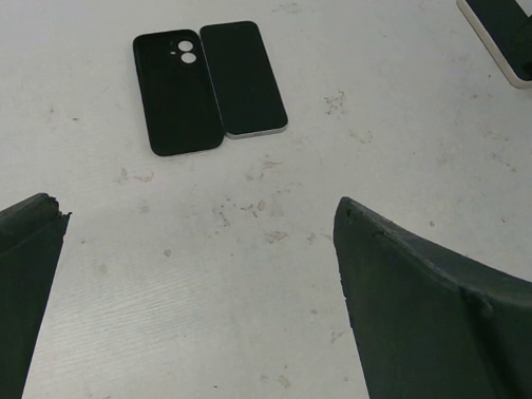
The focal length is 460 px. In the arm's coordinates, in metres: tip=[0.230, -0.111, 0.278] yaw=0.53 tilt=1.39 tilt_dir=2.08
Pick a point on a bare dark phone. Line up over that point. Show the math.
Bare dark phone: pixel (245, 78)
Where the gripper would land: (172, 325)
Error right in the picture ~ 0.066 m
Error up in the picture ~ 0.256 m
Picture right, in the arm's axes = (cos(yaw), sin(yaw)) = (cos(0.53), sin(0.53)) = (0.863, 0.506)
Picture up, in the arm's axes = (-sin(yaw), cos(yaw)) = (-0.506, 0.863)
Move = error right * picture right + error up * picture up = 0.066 * (0.863, 0.506) + 0.256 * (-0.506, 0.863) = (-0.073, 0.254) m
New position = tip + move = (0.230, -0.111) + (-0.073, 0.254) = (0.157, 0.143) m
Distance to move = sqrt((-0.073)**2 + 0.254**2) = 0.264 m
Lined up before the move (within 0.02 m)? 0.264 >= 0.02, so no
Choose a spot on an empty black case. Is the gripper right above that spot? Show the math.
Empty black case: pixel (176, 95)
Where the gripper would land: (172, 325)
Error right in the picture ~ -0.007 m
Error up in the picture ~ 0.229 m
Picture right, in the arm's axes = (cos(yaw), sin(yaw)) = (cos(0.53), sin(0.53)) = (0.863, 0.506)
Picture up, in the arm's axes = (-sin(yaw), cos(yaw)) = (-0.506, 0.863)
Move = error right * picture right + error up * picture up = -0.007 * (0.863, 0.506) + 0.229 * (-0.506, 0.863) = (-0.122, 0.194) m
New position = tip + move = (0.230, -0.111) + (-0.122, 0.194) = (0.108, 0.083) m
Distance to move = sqrt((-0.122)**2 + 0.194**2) = 0.229 m
Lined up (within 0.02 m)? 0.229 >= 0.02, so no
